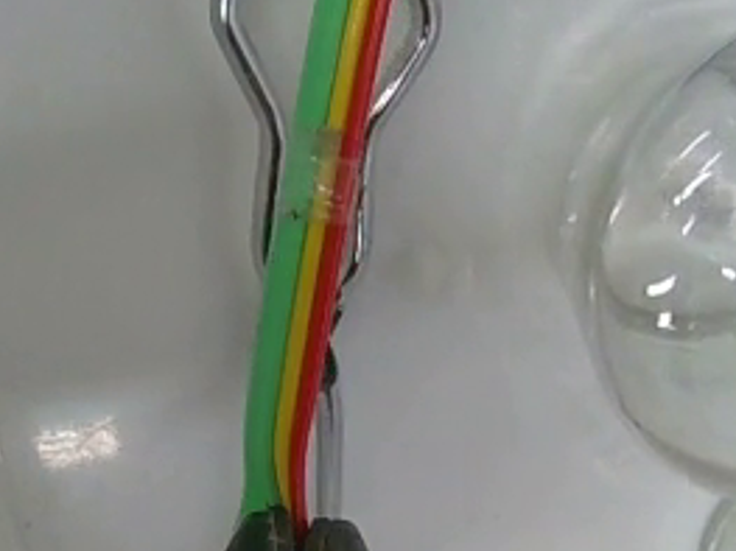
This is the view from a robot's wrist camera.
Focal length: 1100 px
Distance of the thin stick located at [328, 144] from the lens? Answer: It's 13.7 centimetres away.
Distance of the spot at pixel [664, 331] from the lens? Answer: It's 16.8 centimetres away.
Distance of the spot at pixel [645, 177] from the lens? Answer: It's 17.4 centimetres away.
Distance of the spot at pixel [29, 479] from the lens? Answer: It's 19.5 centimetres away.
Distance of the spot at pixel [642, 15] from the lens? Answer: It's 20.1 centimetres away.
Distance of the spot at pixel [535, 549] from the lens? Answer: It's 22.7 centimetres away.
